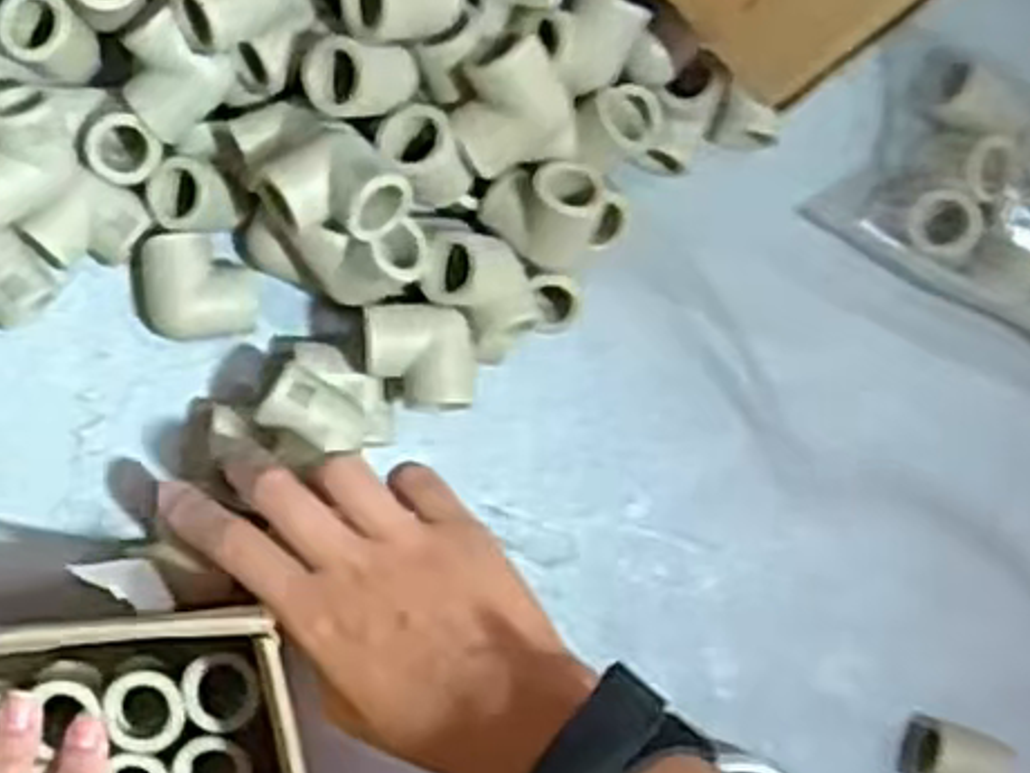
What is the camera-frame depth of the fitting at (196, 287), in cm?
55.5
